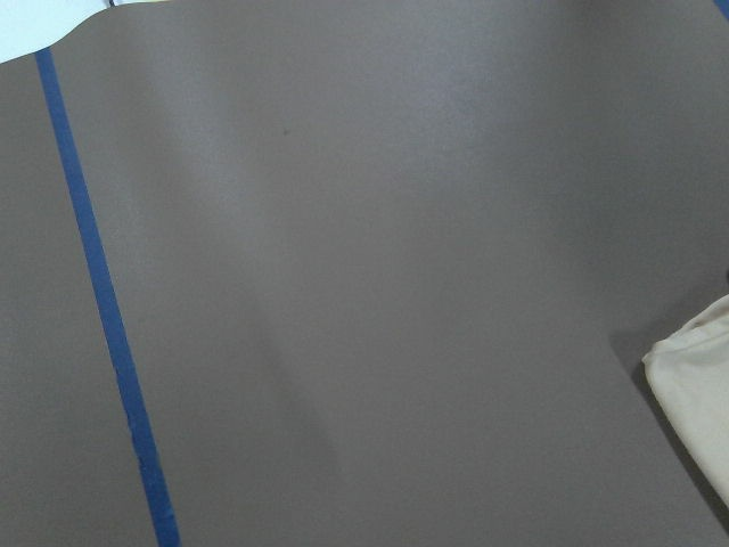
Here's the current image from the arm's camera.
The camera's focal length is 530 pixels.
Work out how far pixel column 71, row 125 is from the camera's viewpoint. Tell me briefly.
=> Around 0.316 m.
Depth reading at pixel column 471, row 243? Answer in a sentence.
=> It's roughly 0.285 m from the lens.
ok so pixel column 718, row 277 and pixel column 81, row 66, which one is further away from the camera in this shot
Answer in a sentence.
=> I'd go with pixel column 81, row 66.
